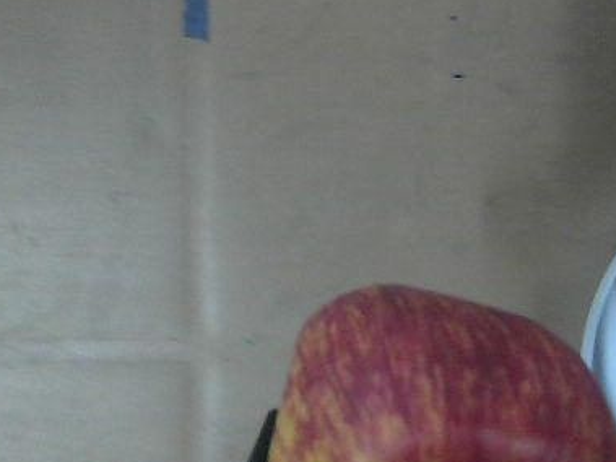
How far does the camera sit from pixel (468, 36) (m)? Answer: approximately 0.300 metres
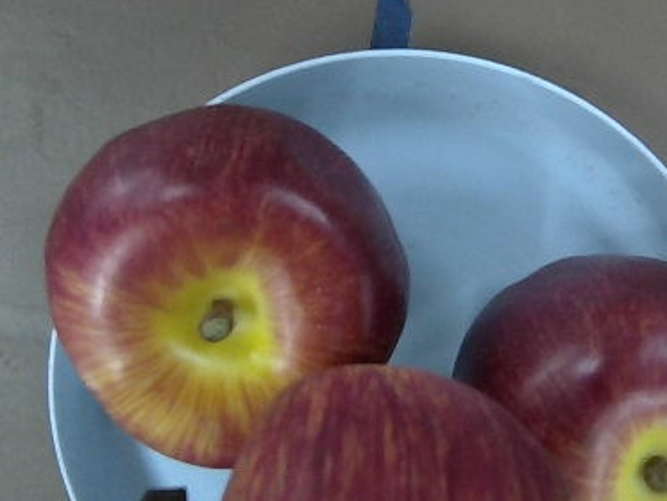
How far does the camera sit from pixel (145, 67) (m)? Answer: approximately 0.223 metres
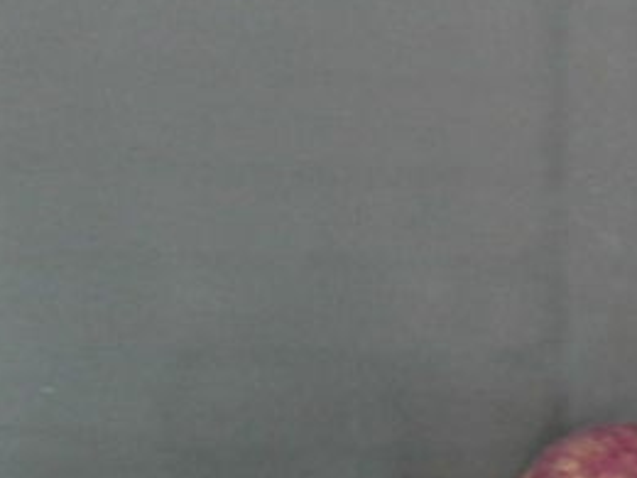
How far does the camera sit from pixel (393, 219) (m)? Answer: approximately 0.238 metres
